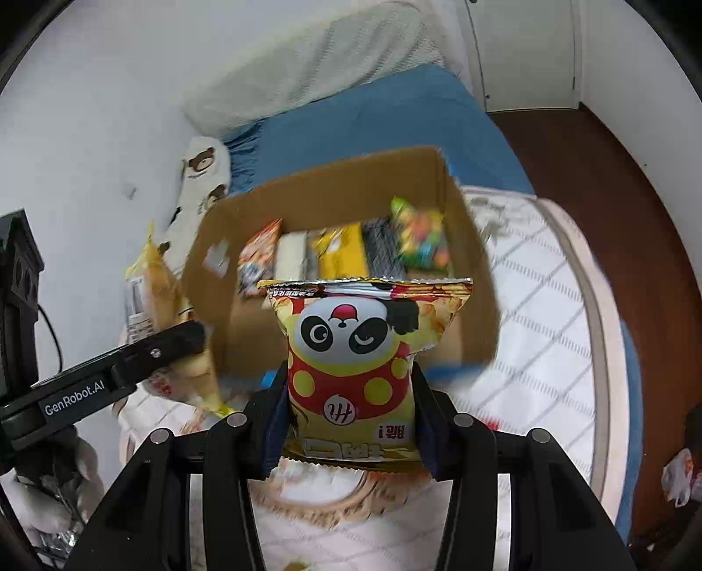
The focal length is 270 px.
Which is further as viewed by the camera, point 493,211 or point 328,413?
point 493,211

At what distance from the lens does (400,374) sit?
0.281 ft

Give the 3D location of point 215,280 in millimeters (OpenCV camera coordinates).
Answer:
(-199, -24, 338)

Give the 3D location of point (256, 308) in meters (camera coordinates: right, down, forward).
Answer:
(-0.139, 0.016, 0.349)

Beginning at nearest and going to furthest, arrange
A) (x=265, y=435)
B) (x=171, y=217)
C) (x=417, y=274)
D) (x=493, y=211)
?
(x=265, y=435) → (x=417, y=274) → (x=493, y=211) → (x=171, y=217)

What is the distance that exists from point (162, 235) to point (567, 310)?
144.1 centimetres

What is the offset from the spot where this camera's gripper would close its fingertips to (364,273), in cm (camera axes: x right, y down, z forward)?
(0.6, -5.8, 12.0)

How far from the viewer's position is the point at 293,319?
0.296ft

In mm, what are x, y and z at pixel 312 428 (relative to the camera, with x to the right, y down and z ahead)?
(-17, 48, 89)

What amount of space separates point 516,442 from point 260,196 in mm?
341

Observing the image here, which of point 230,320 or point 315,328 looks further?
point 230,320

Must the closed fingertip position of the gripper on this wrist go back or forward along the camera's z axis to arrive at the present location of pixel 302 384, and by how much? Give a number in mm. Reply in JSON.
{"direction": "back", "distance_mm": 42}

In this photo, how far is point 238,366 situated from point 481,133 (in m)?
0.890

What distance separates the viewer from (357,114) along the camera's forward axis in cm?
94.3

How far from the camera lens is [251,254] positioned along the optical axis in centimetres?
33.3

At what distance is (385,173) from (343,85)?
1248mm

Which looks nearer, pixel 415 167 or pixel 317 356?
pixel 317 356

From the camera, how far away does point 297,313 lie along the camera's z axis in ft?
0.296

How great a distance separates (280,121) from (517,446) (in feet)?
4.930

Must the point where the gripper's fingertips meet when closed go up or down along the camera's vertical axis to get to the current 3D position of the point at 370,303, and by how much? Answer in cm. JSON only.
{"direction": "up", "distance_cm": 3.4}

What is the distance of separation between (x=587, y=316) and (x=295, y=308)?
31.5 cm

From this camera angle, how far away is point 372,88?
1.001 meters

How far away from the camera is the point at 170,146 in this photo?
102.7cm

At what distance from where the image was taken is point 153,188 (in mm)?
957

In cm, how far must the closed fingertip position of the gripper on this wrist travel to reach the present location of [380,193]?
22.3

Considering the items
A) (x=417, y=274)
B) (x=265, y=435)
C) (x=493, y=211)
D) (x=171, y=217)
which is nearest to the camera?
(x=265, y=435)

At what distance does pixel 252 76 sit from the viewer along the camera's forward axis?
97.6 cm
